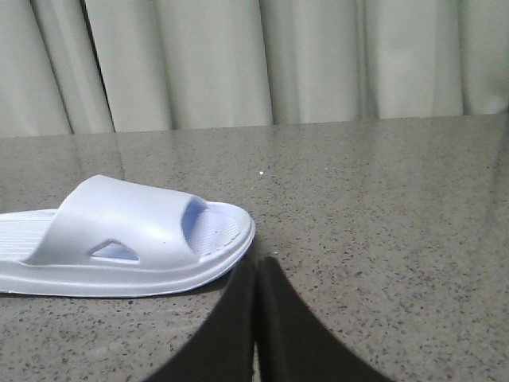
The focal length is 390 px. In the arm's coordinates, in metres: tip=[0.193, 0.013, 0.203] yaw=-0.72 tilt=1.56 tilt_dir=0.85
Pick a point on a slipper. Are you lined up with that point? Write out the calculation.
Slipper: pixel (120, 238)
Going straight down, the gripper lands: below the picture
Error right in the picture ≈ -0.090 m
Error up in the picture ≈ 0.121 m
Picture right, in the arm's axes = (cos(yaw), sin(yaw)) = (cos(-0.72), sin(-0.72)) = (0.752, -0.659)
Picture up, in the arm's axes = (-sin(yaw), cos(yaw)) = (0.659, 0.752)
Move = error right × picture right + error up × picture up = -0.090 × (0.752, -0.659) + 0.121 × (0.659, 0.752) = (0.012, 0.150) m
Target = tip + move = (0.193, 0.013) + (0.012, 0.150) = (0.205, 0.163) m
Distance to move = √(0.012² + 0.150²) = 0.150 m
Lined up (within 0.02 m)? 0.150 ≥ 0.02, so no
